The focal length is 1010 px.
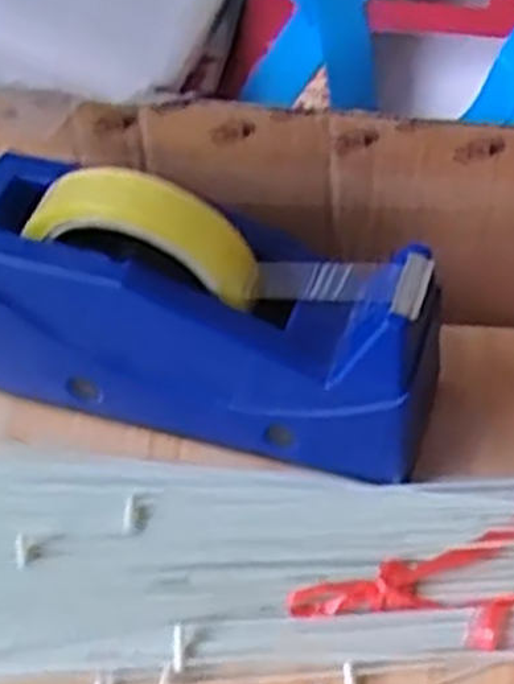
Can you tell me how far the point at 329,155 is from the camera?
1.484 ft

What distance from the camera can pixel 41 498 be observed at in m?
0.44

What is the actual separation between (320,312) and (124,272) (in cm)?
7.8

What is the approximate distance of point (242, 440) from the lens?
0.44 meters

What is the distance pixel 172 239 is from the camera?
395 millimetres

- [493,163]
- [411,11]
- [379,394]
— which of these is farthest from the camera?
[411,11]

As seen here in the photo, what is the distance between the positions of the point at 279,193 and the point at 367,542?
0.551ft

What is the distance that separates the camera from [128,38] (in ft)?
1.56

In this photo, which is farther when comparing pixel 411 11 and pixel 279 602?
pixel 411 11

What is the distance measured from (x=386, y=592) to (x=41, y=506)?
151mm

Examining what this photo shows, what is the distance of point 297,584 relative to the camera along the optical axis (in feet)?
1.32

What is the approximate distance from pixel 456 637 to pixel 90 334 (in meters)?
0.19

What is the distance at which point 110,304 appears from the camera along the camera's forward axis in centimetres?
40.3

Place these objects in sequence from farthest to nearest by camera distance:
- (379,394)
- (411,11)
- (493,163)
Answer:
(411,11) → (493,163) → (379,394)

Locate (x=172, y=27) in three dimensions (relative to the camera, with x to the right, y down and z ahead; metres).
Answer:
(-0.039, -0.149, 0.487)

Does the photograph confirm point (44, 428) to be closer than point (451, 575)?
No

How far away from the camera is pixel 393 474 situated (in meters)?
0.42

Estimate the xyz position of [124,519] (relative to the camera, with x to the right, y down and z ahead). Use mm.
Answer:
(-55, 75, 426)

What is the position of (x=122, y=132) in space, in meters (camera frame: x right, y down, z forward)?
(-0.060, -0.095, 0.466)

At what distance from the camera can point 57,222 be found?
1.327 ft

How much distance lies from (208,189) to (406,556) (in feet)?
0.64

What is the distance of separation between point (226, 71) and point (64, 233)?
14.9cm

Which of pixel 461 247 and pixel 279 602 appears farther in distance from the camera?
pixel 461 247
